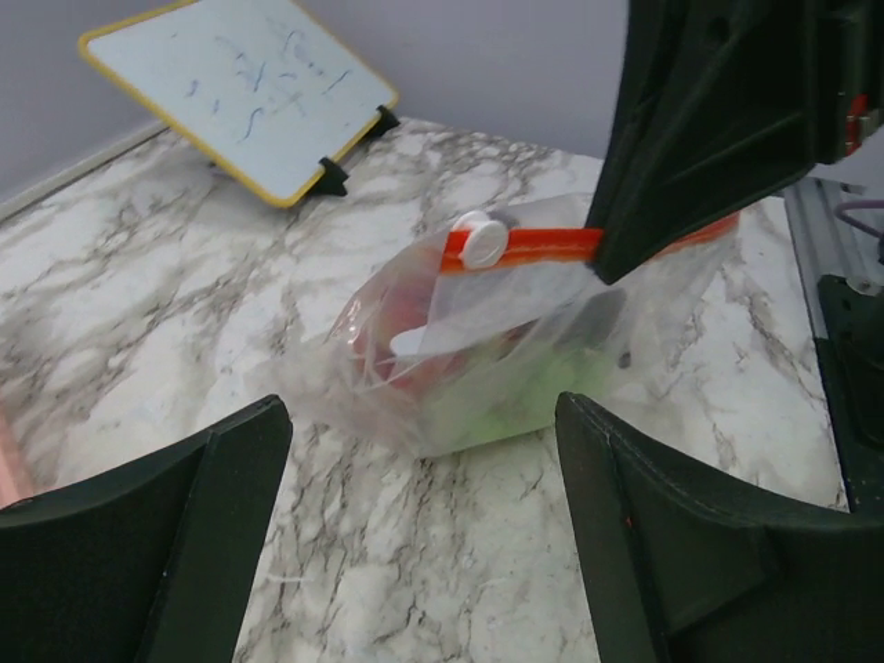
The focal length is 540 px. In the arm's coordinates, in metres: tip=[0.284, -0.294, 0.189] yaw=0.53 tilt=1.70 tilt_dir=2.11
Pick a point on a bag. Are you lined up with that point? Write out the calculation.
Bag: pixel (499, 352)
Spot straight below the gripper: (414, 636)
Error right in the image ≈ 0.033 m
Error up in the image ≈ 0.072 m
Image right, in the arm's axes = (cos(yaw), sin(yaw)) = (cos(0.53), sin(0.53)) = (0.863, 0.506)
Image up, in the arm's axes = (-sin(yaw), cos(yaw)) = (-0.506, 0.863)
Move = error right * image right + error up * image up = 0.033 * (0.863, 0.506) + 0.072 * (-0.506, 0.863) = (-0.008, 0.079) m
New position = tip + move = (0.284, -0.294) + (-0.008, 0.079) = (0.276, -0.215) m
Length of the move = sqrt((-0.008)^2 + 0.079^2) = 0.079 m
Lined up (within 0.02 m)? 0.079 >= 0.02, so no
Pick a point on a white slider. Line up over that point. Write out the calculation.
White slider: pixel (489, 235)
Spot straight below the gripper: (414, 636)
Error right in the image ≈ 0.018 m
Error up in the image ≈ 0.037 m
Image right, in the arm's axes = (cos(yaw), sin(yaw)) = (cos(0.53), sin(0.53)) = (0.863, 0.506)
Image up, in the arm's axes = (-sin(yaw), cos(yaw)) = (-0.506, 0.863)
Move = error right * image right + error up * image up = 0.018 * (0.863, 0.506) + 0.037 * (-0.506, 0.863) = (-0.003, 0.041) m
New position = tip + move = (0.284, -0.294) + (-0.003, 0.041) = (0.281, -0.253) m
Length of the move = sqrt((-0.003)^2 + 0.041^2) = 0.041 m
Lined up before the move (within 0.02 m)? 0.041 >= 0.02, so no
